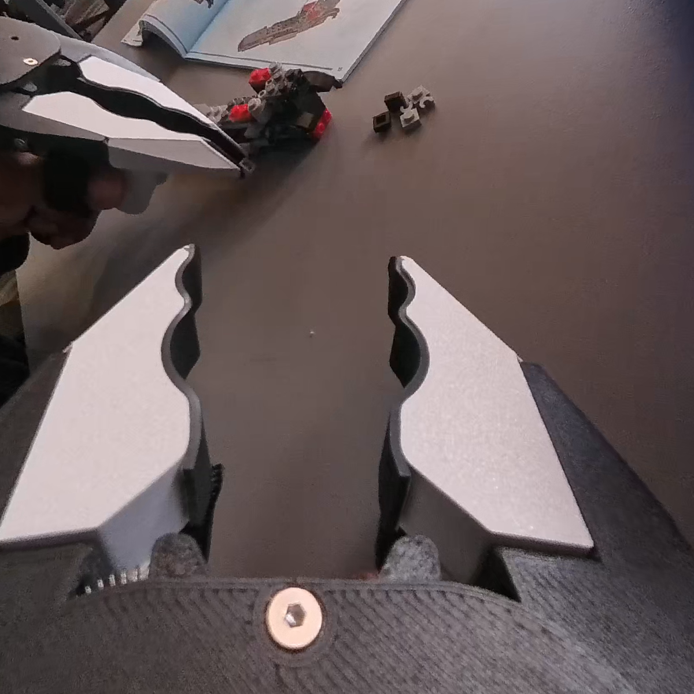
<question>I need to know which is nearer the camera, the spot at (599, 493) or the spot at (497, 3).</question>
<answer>the spot at (599, 493)</answer>
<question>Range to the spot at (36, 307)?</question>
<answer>31.2cm</answer>
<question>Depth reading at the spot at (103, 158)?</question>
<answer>20.3cm</answer>
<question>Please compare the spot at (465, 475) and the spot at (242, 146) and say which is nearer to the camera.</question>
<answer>the spot at (465, 475)</answer>
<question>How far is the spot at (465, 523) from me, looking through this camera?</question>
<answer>7.0cm</answer>
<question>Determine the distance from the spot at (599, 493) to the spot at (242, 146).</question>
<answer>24.2cm</answer>
